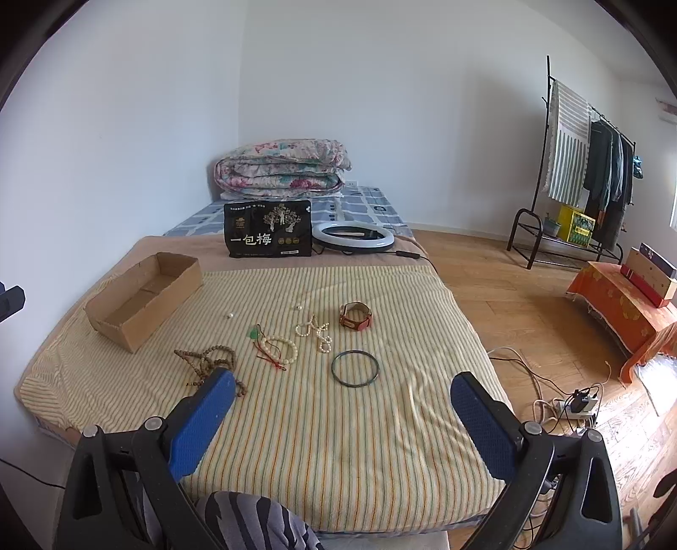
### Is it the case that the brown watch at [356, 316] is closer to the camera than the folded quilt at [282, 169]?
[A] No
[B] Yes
[B] Yes

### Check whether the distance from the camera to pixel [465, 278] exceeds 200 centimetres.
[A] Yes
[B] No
[B] No

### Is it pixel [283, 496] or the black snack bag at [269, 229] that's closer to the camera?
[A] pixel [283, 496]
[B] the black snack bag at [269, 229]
[A] pixel [283, 496]

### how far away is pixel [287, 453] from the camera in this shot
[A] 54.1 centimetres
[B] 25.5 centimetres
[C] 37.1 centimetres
[B] 25.5 centimetres

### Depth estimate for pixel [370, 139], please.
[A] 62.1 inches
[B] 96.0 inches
[A] 62.1 inches

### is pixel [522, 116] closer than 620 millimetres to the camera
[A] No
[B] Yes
[A] No

